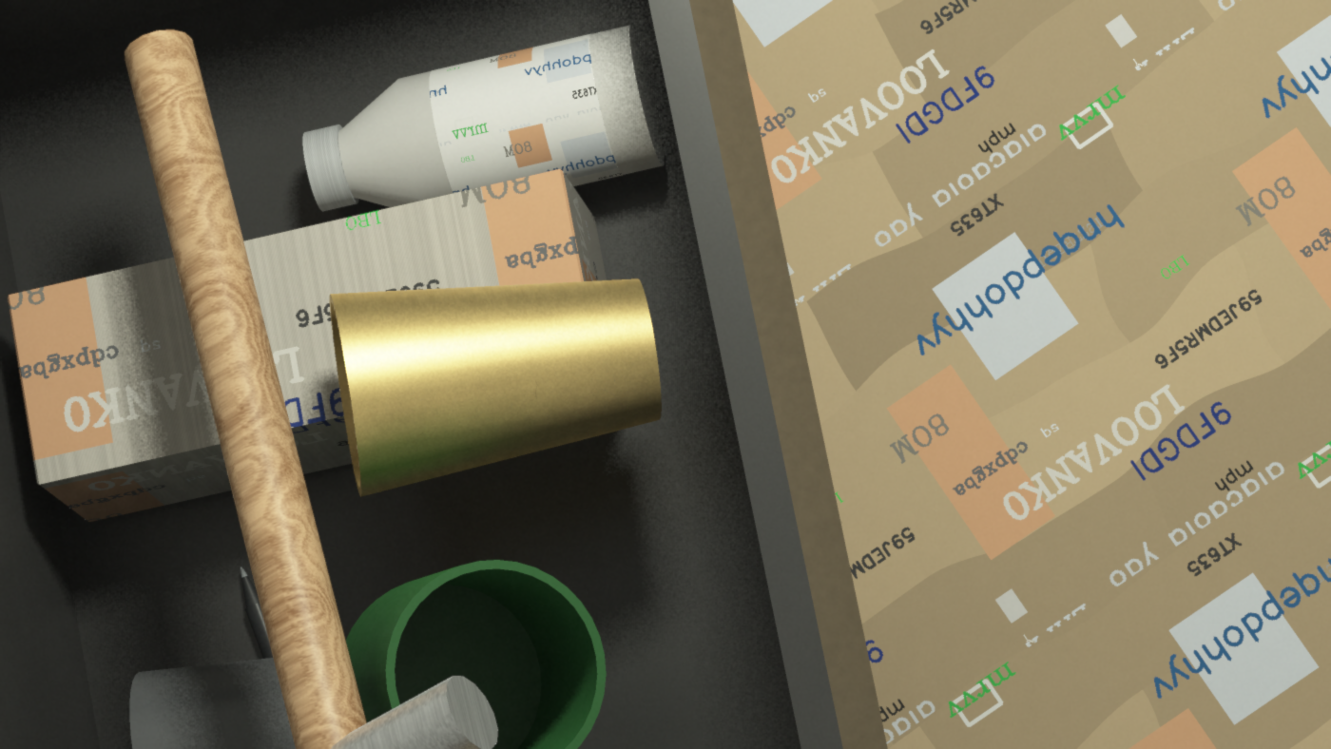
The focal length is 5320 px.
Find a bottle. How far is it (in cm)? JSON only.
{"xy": [495, 124], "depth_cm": 193.1}
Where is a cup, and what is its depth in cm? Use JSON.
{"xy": [488, 374], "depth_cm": 182.9}
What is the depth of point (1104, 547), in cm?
193.0
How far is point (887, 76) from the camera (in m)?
1.969
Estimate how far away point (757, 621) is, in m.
1.941
